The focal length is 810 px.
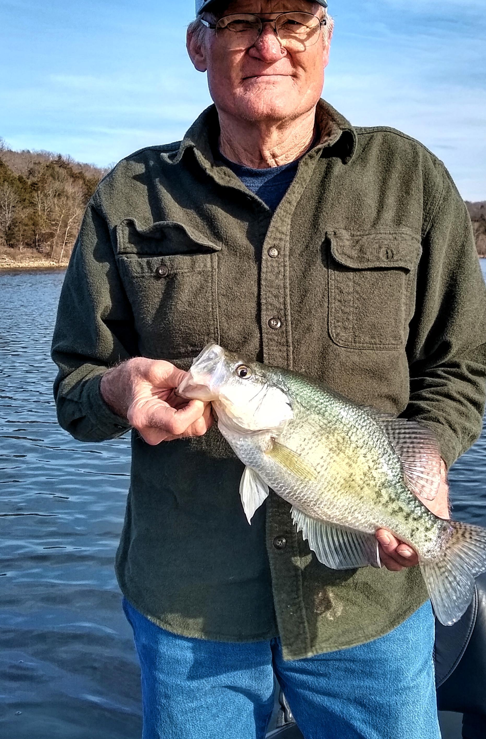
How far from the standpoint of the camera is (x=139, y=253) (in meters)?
2.90

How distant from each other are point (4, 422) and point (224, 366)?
16580 mm

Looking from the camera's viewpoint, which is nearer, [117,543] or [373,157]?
[373,157]

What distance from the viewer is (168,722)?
2798 millimetres

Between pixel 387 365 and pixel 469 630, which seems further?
pixel 469 630

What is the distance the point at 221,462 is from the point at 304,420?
367mm

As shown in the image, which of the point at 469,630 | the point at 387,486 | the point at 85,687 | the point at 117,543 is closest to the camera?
the point at 387,486

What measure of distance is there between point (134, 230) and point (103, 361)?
1.69ft

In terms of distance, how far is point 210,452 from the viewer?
284 cm

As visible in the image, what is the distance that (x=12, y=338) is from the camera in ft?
103

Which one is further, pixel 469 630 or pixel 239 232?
pixel 469 630

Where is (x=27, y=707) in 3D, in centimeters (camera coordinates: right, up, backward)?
(-190, -298, -734)

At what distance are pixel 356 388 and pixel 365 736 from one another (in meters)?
1.15

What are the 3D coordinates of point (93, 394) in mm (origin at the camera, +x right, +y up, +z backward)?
(-510, -86, -2796)

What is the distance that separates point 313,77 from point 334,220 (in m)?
0.53

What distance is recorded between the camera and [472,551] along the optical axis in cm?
281

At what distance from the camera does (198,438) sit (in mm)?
2836

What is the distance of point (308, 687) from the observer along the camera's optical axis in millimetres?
2783

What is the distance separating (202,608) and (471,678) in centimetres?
162

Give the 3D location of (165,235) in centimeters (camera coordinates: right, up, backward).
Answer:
(-27, 48, -287)

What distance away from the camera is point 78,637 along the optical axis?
27.5 ft

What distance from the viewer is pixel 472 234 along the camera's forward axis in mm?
2932

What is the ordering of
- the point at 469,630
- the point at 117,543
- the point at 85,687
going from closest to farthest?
1. the point at 469,630
2. the point at 85,687
3. the point at 117,543
